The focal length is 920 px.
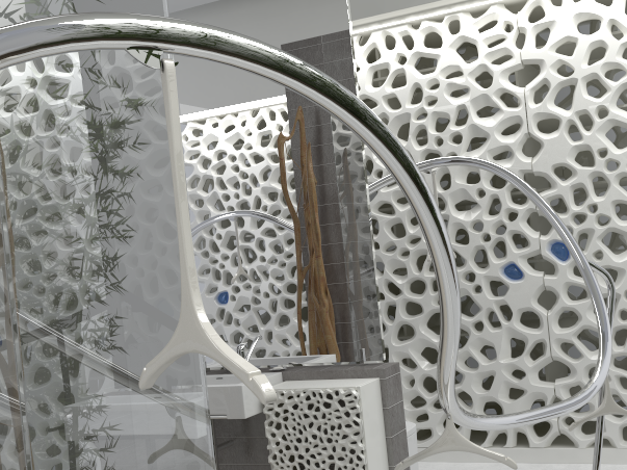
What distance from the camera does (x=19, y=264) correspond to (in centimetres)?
215

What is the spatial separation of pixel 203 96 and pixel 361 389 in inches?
68.2

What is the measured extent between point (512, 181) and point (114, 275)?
3.43 m

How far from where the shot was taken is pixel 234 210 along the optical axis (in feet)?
15.2

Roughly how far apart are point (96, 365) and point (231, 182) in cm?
237

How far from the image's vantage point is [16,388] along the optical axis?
2123 mm

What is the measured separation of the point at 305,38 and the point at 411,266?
2.57m

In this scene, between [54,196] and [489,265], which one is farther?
[489,265]

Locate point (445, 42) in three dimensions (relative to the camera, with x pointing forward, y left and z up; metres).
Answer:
(6.49, -0.91, 1.33)

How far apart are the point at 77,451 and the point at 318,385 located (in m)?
1.98

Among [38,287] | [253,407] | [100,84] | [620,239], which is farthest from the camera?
[620,239]

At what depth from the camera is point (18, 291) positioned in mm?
2132

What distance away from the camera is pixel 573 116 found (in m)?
6.14

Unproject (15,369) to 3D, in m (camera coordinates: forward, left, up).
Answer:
(2.12, 0.70, -0.32)

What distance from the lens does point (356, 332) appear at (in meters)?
4.37

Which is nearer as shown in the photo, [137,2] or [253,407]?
[137,2]

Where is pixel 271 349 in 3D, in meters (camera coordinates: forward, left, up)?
(4.57, 0.21, -0.57)

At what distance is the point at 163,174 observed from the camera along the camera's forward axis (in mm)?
2737

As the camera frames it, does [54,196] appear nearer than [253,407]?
Yes

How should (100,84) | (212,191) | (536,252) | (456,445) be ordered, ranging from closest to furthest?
(100,84), (456,445), (212,191), (536,252)

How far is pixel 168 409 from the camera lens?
263 cm

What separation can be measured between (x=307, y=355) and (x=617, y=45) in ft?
10.0

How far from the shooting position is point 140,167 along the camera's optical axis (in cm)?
263
